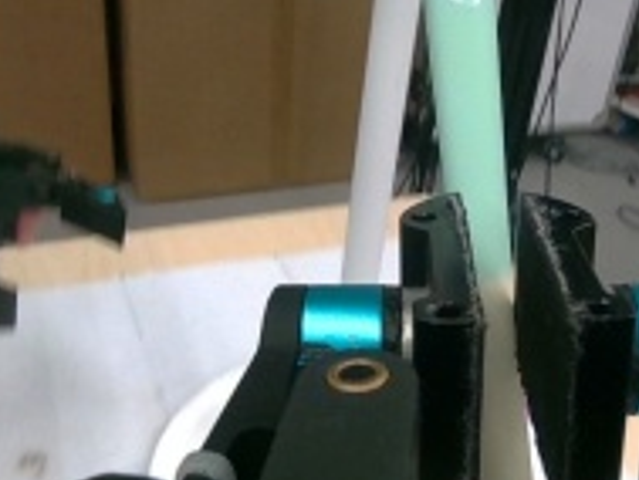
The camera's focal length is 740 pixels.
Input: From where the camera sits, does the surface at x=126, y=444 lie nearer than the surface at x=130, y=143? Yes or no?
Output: Yes.
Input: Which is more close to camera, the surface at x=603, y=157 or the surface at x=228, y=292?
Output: The surface at x=228, y=292.
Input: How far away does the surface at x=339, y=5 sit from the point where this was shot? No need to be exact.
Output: 191 cm.
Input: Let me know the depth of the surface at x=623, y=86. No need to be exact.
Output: 277 cm.
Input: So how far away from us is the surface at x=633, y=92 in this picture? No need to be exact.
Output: 277 cm.
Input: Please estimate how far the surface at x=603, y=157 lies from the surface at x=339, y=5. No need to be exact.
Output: 125 cm.
